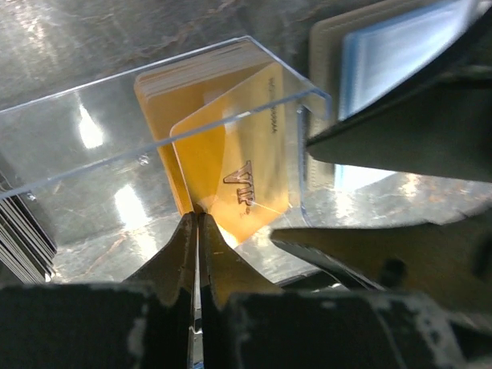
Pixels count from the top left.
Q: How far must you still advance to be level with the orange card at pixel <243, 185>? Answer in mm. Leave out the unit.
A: 10
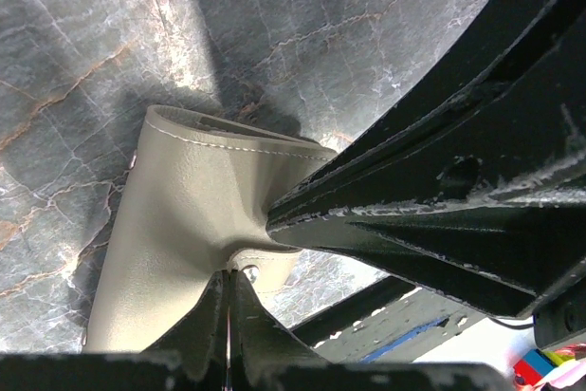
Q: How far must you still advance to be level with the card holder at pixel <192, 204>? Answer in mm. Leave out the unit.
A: 7
